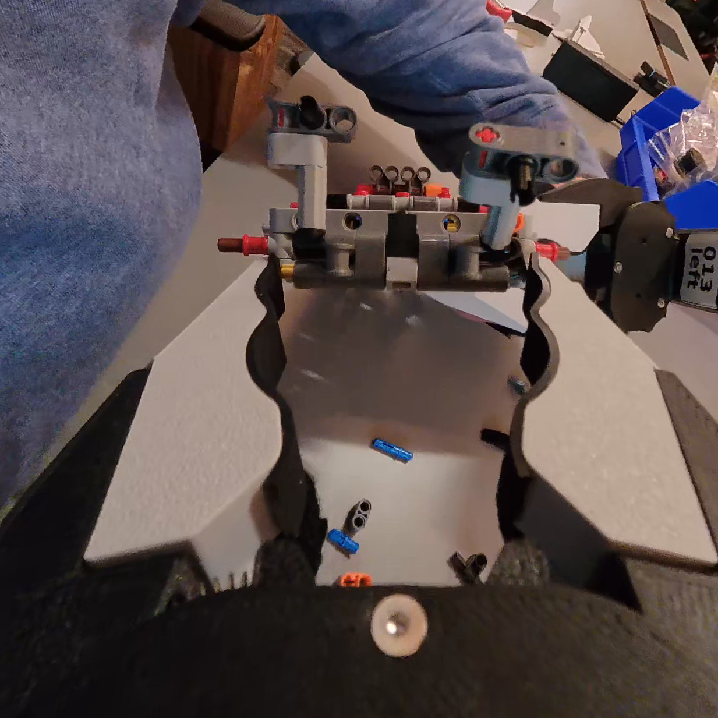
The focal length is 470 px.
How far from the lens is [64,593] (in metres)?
0.063

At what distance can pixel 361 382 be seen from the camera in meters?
0.294

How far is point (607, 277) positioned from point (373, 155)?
0.811 ft

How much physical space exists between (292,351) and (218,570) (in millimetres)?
221

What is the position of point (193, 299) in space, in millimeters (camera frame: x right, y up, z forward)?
(-95, 38, 282)

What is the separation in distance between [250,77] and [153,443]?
2.486 feet

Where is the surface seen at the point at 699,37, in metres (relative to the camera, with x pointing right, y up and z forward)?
(2.853, 2.707, 3.345)

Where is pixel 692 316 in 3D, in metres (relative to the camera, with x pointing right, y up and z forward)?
(0.350, 0.047, 0.456)

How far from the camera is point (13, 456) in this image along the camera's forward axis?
0.194 meters

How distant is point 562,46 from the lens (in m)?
0.582

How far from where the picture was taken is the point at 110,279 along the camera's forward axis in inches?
7.78

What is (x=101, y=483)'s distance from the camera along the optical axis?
2.94 inches

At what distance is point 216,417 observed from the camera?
0.271 ft

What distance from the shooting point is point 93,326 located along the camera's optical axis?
202mm

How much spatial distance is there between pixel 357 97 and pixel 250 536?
0.462 metres

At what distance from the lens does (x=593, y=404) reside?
7.9 centimetres

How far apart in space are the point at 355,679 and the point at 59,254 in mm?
166
